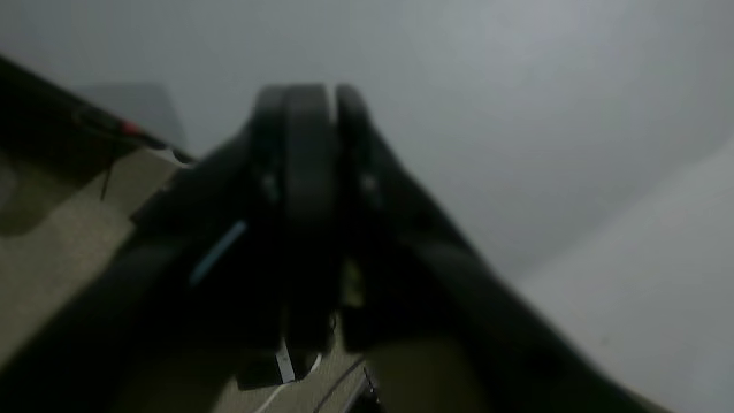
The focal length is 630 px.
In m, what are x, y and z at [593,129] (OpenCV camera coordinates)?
(0.063, -0.022, 0.184)

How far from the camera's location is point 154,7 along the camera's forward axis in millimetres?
155

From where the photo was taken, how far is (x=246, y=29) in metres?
0.16

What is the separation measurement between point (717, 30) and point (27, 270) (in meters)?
0.96

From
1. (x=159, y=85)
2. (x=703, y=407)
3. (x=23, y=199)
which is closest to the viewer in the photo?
(x=159, y=85)

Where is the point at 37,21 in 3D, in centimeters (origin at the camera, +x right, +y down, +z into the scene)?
(-8.5, -4.8, 15.0)

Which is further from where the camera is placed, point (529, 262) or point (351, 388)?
point (351, 388)

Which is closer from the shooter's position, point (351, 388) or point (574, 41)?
point (574, 41)

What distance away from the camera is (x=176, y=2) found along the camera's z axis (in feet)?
0.51

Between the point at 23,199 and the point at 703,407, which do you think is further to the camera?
the point at 23,199

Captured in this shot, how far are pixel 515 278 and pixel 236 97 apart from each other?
9.6cm

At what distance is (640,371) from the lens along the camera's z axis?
0.675 ft

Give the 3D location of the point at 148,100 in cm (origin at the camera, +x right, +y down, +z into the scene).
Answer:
(-5.8, -2.8, 16.0)

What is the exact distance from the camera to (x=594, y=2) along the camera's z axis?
0.18 metres

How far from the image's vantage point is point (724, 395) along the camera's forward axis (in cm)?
21.4

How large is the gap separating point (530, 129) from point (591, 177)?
0.078ft

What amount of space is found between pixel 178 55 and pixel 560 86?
0.11 metres

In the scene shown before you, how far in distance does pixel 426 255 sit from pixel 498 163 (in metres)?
0.11

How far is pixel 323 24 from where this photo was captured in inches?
6.45

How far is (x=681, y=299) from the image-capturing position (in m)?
0.20

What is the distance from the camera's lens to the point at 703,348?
8.20 inches

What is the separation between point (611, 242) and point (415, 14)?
0.291ft

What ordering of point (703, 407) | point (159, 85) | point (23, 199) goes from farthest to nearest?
point (23, 199)
point (703, 407)
point (159, 85)
